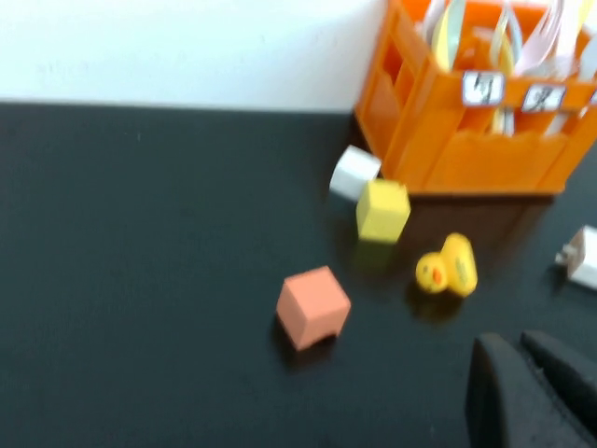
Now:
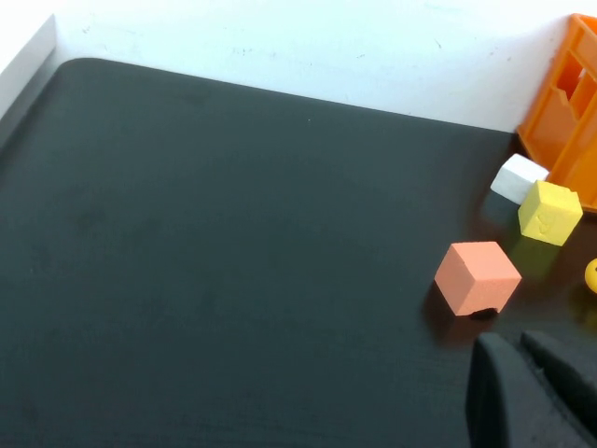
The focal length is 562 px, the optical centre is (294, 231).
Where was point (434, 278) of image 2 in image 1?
[275, 310]
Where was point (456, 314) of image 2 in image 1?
[297, 348]
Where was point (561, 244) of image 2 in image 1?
[394, 241]
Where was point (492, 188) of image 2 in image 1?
[331, 187]
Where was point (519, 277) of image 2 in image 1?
[348, 304]
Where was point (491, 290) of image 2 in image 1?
[324, 323]
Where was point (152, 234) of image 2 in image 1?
out of view
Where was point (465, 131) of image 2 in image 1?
[304, 117]
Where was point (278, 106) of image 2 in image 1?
[101, 123]
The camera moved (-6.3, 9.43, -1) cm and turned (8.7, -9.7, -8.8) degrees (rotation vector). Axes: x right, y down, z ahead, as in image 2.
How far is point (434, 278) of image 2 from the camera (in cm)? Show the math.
In image 1: (275, 310)
Lens distortion: small
With the camera's turn undone = (275, 310) rotated by (-8.7, 9.7, 8.8) degrees = (352, 404)
Shift in y = 404 − 278 = 126 px
Pixels from centre = 404 − 231 = 173 px
Depth = (focal length × move down − pixels from centre × move ahead) ÷ shift = (562 × 9.43 − 173 × (-1)) ÷ 126 = (5299.66 − (-173)) ÷ 126 = 5472.66 ÷ 126 = 43.4 cm
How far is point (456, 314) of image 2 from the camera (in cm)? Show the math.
In image 1: (297, 348)
Lens distortion: small
With the camera's turn undone = (297, 348) rotated by (-8.7, 9.7, 8.8) degrees = (369, 449)
Shift in y = 449 − 314 = 135 px
Pixels from centre = 449 − 231 = 218 px
Depth = (focal length × move down − pixels from centre × move ahead) ÷ shift = (562 × 9.43 − 218 × (-1)) ÷ 135 = (5299.66 − (-218)) ÷ 135 = 5517.66 ÷ 135 = 40.9 cm
